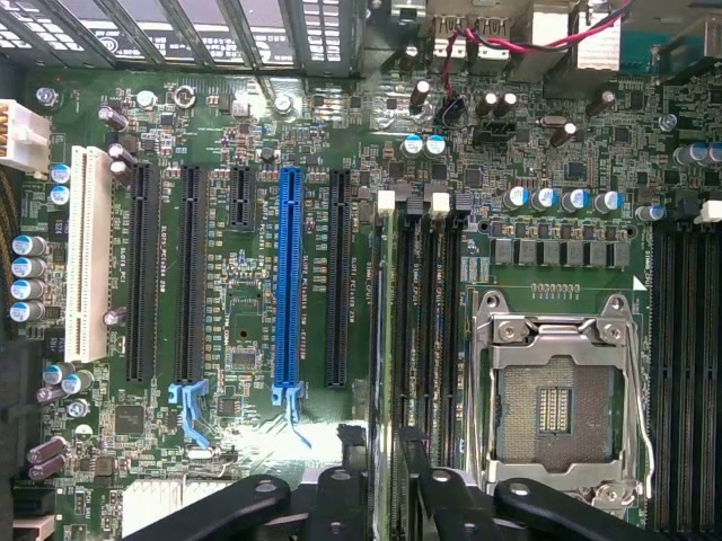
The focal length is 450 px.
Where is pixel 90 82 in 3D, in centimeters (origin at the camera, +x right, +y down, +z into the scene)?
(-11.6, -8.3, 18.9)

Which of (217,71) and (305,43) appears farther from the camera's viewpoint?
(217,71)

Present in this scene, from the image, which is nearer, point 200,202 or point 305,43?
point 305,43

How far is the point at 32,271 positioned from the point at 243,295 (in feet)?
0.28

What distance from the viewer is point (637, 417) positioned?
0.634ft

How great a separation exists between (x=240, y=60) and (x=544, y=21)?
0.395 ft

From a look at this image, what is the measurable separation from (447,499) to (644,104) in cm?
19.8

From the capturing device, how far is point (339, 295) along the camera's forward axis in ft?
0.62

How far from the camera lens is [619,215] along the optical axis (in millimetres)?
197

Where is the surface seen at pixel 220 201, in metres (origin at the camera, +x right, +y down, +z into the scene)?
(-0.060, -0.032, 0.191)

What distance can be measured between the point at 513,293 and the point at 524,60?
0.10m

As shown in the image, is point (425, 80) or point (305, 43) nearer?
point (305, 43)

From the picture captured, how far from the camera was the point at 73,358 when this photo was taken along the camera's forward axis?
0.17 metres

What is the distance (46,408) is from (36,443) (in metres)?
0.01

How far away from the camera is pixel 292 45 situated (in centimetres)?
16.9

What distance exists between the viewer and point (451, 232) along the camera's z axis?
0.621ft

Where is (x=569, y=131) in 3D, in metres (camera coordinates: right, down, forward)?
(0.088, -0.061, 0.185)

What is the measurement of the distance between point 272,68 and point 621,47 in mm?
149

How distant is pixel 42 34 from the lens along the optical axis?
0.17 m

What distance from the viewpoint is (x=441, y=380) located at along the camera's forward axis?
7.54 inches

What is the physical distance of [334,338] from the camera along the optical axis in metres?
0.19
